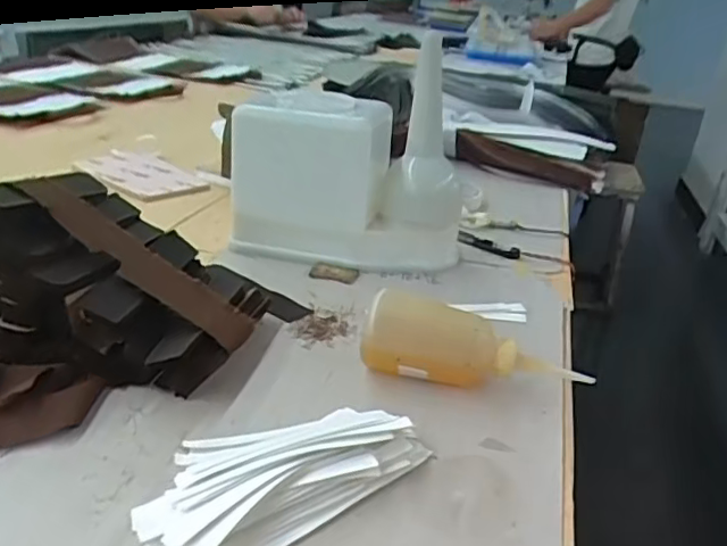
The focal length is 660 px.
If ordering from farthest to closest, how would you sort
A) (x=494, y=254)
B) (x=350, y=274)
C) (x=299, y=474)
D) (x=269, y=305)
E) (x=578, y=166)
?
1. (x=578, y=166)
2. (x=494, y=254)
3. (x=350, y=274)
4. (x=269, y=305)
5. (x=299, y=474)

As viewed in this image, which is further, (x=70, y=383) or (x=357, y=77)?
(x=357, y=77)

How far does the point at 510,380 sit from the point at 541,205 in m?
0.577

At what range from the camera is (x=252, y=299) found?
23.13 inches

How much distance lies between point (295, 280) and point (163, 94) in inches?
33.59

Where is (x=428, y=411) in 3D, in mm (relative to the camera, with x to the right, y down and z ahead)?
(49, 104, 495)

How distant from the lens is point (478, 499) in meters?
0.409

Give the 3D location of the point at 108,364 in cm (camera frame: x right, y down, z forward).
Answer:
(-18.7, 6.7, 48.2)

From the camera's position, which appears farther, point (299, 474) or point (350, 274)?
point (350, 274)

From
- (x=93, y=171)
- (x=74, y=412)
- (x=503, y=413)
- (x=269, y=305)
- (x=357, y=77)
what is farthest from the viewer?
(x=357, y=77)

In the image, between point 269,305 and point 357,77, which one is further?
point 357,77

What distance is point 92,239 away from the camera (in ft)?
1.700

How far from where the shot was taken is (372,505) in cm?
39.4

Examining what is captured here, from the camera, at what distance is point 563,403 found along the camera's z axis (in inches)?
19.48

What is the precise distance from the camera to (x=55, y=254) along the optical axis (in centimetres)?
49.2

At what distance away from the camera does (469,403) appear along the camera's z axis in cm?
50.5

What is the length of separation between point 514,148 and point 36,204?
2.629 ft

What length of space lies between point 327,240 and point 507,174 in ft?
1.574

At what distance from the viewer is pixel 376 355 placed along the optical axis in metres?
0.514

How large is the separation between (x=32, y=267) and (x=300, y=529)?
274 mm

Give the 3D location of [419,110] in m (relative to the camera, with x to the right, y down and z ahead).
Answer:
(0.054, -0.156, 0.632)

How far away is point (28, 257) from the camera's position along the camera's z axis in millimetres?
480
